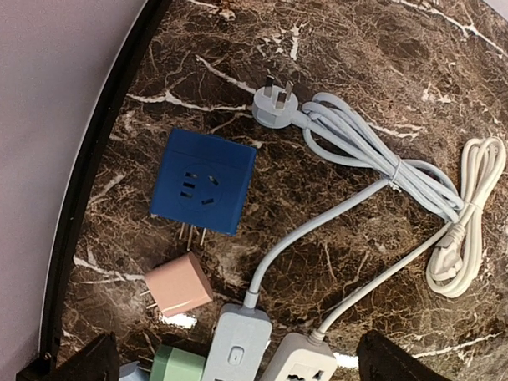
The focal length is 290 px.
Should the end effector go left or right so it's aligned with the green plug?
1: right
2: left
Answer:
2
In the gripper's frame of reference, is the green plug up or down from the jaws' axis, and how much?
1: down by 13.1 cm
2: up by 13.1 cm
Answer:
1
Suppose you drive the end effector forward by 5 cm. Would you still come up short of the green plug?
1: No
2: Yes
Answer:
2
